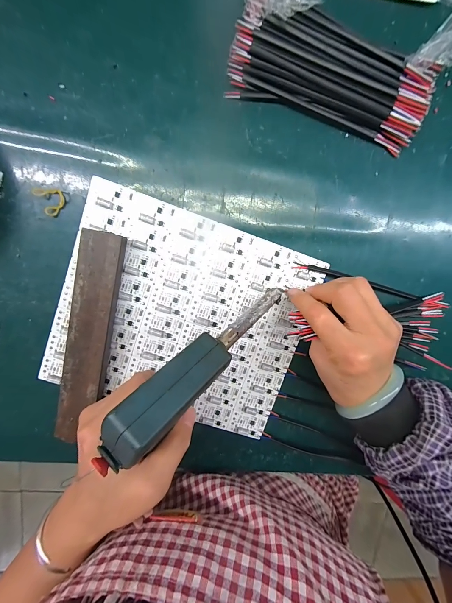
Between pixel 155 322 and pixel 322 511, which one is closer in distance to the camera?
pixel 155 322

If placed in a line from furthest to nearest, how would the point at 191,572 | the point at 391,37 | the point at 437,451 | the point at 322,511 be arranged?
the point at 322,511
the point at 391,37
the point at 437,451
the point at 191,572

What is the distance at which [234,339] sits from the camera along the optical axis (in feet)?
0.625

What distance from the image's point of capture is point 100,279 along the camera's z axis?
228 mm

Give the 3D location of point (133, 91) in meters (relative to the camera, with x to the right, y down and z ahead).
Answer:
(-0.081, -0.183, 0.224)

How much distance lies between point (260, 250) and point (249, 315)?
81 millimetres

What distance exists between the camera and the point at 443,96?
244mm

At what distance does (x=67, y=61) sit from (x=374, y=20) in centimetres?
26.9

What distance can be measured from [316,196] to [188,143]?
130 millimetres

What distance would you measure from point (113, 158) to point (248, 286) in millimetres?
171

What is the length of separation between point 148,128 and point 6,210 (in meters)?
0.149

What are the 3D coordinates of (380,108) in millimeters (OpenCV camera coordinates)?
(137, -171, 228)

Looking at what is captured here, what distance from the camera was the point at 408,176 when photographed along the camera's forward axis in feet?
0.836

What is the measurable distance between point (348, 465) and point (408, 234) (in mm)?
262

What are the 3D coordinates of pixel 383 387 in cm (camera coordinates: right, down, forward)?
(13.3, 7.3, 21.7)

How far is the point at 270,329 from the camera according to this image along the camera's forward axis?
26.8 centimetres

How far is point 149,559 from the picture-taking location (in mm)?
182

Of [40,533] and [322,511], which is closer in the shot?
[40,533]

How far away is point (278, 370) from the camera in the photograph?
276mm

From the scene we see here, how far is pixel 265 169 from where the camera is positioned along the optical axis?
9.61 inches

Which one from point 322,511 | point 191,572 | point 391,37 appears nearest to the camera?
point 191,572

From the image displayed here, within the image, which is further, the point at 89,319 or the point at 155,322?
the point at 155,322

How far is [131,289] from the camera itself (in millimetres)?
252
